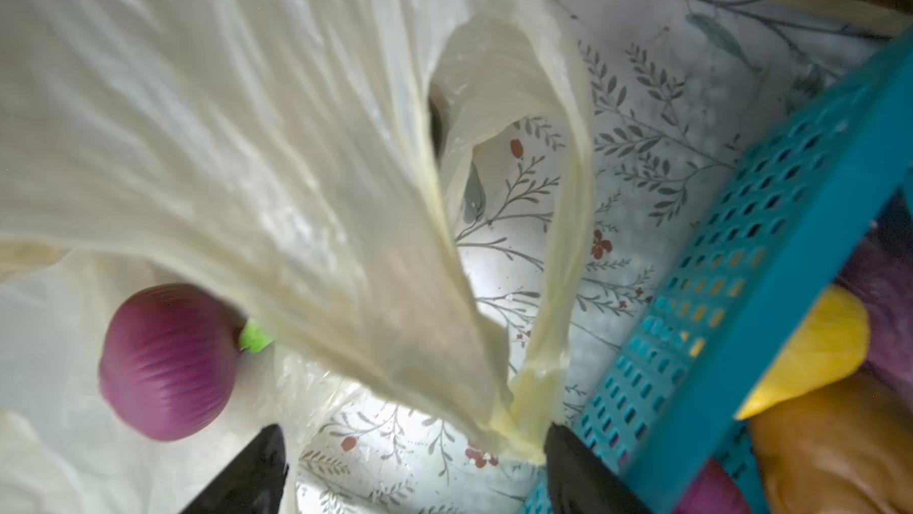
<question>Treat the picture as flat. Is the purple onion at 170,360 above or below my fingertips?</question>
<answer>above</answer>
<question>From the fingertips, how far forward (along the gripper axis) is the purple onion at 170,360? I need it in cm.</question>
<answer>6.3</answer>
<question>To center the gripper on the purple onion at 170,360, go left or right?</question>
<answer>left</answer>
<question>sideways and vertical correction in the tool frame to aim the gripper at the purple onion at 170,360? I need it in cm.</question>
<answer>11.6 left and 2.9 down</answer>
